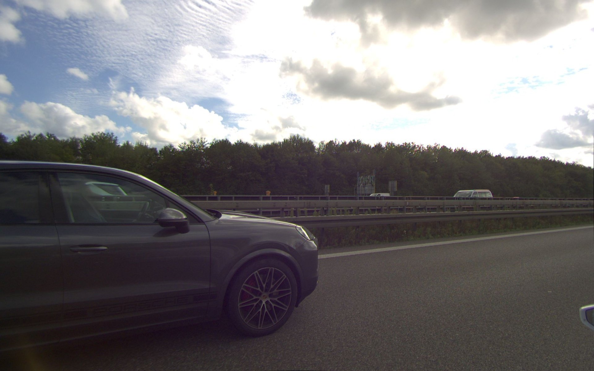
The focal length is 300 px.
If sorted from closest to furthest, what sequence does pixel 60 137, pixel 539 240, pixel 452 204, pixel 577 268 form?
1. pixel 577 268
2. pixel 539 240
3. pixel 452 204
4. pixel 60 137

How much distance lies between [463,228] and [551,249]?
10.1 ft

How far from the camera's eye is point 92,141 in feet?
227

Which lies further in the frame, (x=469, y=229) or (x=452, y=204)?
(x=452, y=204)

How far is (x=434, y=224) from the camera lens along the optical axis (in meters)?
11.3

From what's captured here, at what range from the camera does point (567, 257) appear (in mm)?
7051

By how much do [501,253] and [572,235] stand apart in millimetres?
5713

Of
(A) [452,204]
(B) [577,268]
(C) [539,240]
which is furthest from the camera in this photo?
(A) [452,204]

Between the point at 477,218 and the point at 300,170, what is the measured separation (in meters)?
65.9

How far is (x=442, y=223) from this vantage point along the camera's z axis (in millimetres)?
11250

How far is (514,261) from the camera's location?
652cm

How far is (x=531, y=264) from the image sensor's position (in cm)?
639

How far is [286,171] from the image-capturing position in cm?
7872

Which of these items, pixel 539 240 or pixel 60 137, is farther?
pixel 60 137

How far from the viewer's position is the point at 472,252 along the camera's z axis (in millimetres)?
7379

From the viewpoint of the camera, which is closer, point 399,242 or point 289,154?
point 399,242

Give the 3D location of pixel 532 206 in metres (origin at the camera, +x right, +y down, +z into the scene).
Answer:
(13.31, 1.03, 17.41)

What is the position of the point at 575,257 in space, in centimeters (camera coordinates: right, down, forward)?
(633, 154, 697)

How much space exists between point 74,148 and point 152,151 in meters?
15.7

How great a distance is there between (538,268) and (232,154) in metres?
67.3

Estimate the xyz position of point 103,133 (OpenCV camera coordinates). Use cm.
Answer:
(-4596, -1228, 7145)

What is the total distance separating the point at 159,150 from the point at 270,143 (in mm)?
28096

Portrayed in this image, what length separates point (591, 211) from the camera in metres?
19.4
